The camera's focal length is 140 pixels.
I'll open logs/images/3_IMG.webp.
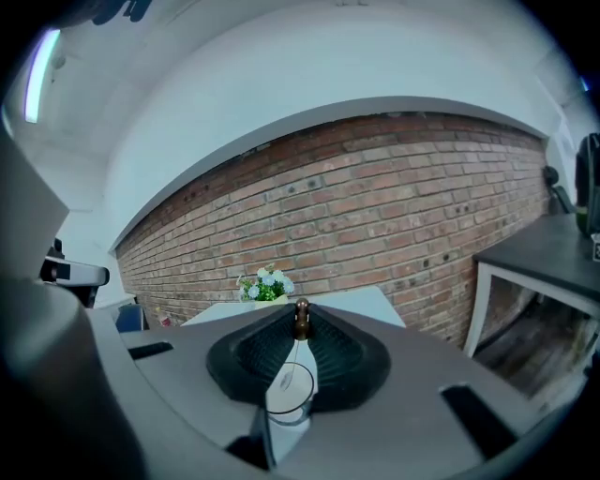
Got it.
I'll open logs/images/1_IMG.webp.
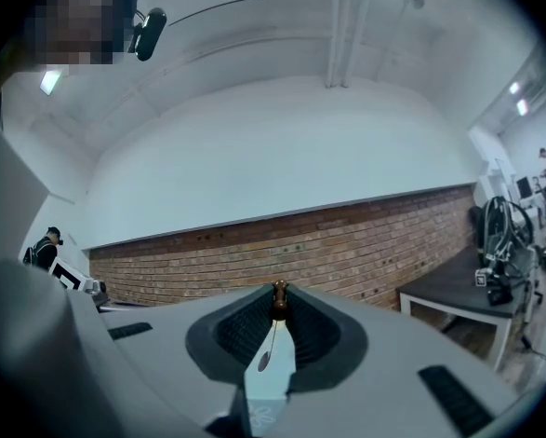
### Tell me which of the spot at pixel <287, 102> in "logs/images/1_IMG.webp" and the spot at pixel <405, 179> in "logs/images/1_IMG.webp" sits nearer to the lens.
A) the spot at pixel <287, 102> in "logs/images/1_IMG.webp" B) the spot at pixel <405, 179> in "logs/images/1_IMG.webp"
B) the spot at pixel <405, 179> in "logs/images/1_IMG.webp"

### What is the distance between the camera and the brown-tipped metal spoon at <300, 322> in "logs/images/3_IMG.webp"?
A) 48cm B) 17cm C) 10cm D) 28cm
C) 10cm

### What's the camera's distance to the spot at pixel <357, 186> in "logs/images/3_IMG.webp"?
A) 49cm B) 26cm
A) 49cm

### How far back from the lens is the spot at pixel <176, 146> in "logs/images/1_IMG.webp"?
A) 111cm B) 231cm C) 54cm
A) 111cm

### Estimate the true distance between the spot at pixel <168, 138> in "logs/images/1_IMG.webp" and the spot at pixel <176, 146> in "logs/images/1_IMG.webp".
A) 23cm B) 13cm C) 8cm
A) 23cm

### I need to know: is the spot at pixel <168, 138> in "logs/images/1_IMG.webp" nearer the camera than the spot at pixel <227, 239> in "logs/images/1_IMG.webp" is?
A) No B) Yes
A) No

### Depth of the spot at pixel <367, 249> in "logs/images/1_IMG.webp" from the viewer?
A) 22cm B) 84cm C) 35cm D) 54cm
B) 84cm

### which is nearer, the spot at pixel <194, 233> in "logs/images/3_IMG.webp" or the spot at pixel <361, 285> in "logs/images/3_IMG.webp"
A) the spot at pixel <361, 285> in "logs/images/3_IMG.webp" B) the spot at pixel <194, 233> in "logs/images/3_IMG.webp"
A) the spot at pixel <361, 285> in "logs/images/3_IMG.webp"

